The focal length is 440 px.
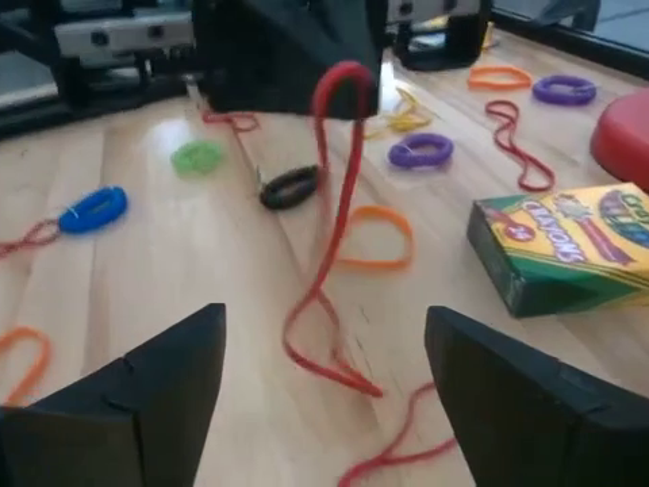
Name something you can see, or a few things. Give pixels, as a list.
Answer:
- red rubber band (331, 215)

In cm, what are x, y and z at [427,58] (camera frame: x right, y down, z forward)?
(4.9, -8.8, 21.3)

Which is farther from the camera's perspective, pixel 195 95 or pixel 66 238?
pixel 195 95

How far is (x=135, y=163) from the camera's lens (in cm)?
41.3

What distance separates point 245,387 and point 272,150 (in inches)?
9.62

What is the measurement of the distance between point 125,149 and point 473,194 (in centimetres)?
33.8

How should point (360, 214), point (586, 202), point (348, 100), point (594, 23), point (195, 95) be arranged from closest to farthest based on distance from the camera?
1. point (348, 100)
2. point (586, 202)
3. point (360, 214)
4. point (195, 95)
5. point (594, 23)

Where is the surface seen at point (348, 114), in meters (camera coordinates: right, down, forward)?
(0.006, -0.035, 0.121)

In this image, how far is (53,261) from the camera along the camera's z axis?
0.310 m

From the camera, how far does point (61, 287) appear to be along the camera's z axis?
289 millimetres

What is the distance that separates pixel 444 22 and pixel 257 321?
0.182 m

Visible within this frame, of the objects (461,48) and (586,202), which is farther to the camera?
(586,202)

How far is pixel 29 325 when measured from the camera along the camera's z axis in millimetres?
264

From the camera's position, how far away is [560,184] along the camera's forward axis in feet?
1.081

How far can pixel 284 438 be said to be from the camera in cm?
20.0

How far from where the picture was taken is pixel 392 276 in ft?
0.893

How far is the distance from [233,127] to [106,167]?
132 mm

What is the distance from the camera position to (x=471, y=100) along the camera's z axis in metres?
0.448
